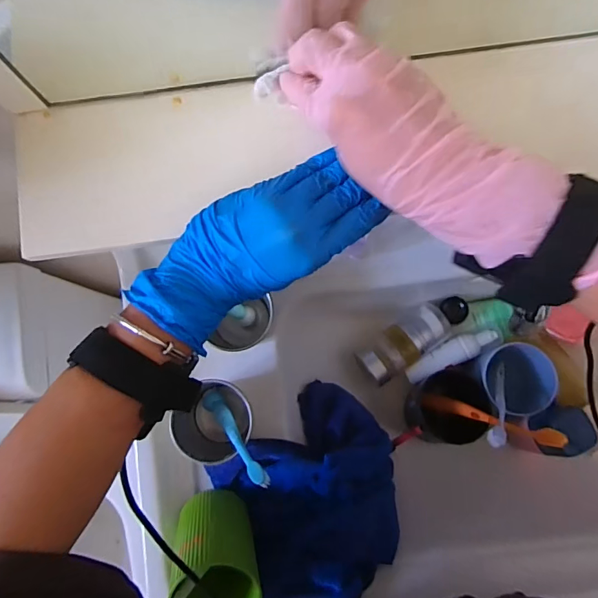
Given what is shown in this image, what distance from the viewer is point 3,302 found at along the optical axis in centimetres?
52.7

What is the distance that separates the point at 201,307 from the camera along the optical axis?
0.263 m

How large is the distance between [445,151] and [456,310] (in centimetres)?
38.0

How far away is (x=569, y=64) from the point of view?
1.013ft

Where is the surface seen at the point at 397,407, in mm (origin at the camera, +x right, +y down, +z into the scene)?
(132, 146, 603)

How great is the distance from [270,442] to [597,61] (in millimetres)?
432

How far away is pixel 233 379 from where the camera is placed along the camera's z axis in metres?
0.482

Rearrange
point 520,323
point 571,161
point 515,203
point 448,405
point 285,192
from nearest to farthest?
point 515,203
point 285,192
point 571,161
point 520,323
point 448,405

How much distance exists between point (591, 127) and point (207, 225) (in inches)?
10.61

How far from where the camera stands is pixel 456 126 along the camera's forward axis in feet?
0.783

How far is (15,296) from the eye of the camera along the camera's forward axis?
535 mm

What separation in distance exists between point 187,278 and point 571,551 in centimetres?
51.0

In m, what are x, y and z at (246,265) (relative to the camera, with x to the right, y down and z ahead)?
(-0.031, -0.020, 0.267)

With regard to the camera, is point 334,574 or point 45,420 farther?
point 334,574

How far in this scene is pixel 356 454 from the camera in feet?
1.583

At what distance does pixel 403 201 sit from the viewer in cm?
24.7

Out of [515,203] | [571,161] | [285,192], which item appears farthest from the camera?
[571,161]

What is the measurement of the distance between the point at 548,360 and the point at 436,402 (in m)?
0.140

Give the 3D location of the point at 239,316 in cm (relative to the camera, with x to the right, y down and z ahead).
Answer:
(-6.4, 1.9, 48.3)

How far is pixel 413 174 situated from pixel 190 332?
151 mm

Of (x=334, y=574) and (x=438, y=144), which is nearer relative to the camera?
(x=438, y=144)

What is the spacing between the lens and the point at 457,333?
58.6cm
